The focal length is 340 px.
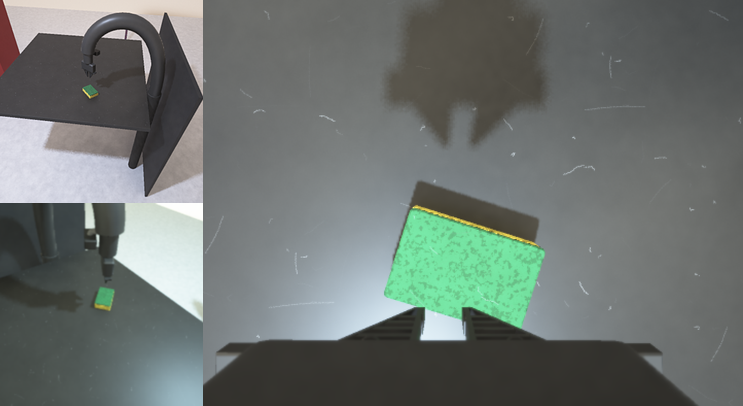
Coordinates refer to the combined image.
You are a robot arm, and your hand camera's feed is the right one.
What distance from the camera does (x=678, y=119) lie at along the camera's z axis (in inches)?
10.16

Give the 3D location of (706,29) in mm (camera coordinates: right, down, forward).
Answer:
(170, -128, 256)

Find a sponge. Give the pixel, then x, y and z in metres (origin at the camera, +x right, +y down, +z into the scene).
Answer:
[464,268], at (-0.007, 0.041, 0.222)

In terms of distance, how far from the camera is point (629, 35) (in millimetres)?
250

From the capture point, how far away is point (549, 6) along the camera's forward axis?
24.3cm

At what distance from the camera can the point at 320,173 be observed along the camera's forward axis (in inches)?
9.21

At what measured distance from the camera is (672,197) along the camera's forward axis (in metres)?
0.26

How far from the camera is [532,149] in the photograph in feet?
0.81

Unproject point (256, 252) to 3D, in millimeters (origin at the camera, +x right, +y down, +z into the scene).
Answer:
(-153, 35, 233)

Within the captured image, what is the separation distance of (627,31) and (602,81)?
0.04 m

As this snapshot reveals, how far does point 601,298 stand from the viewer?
0.856ft

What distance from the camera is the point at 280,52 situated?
8.89 inches
